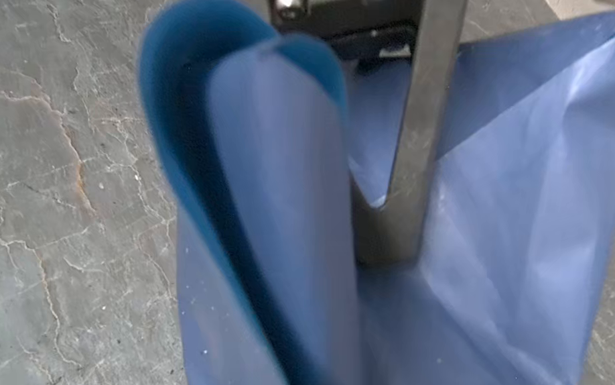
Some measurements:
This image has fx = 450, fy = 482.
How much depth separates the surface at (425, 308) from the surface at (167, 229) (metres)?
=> The extra depth of the surface at (167, 229) over the surface at (425, 308) is 0.147 metres.
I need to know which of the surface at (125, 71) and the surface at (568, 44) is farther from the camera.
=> Of the surface at (125, 71) and the surface at (568, 44), the one sitting further away is the surface at (125, 71).
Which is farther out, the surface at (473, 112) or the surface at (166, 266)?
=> Ranking the surface at (473, 112) and the surface at (166, 266) by depth, the farther comes out as the surface at (166, 266).
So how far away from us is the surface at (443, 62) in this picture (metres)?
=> The scene depth at the surface at (443, 62) is 0.106 metres.
